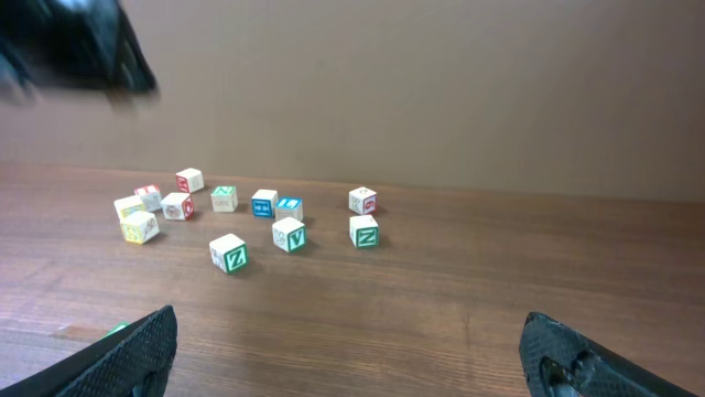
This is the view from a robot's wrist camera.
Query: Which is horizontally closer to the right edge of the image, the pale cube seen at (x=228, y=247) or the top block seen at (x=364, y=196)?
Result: the top block
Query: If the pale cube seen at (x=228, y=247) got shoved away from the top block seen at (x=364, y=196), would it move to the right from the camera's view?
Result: no
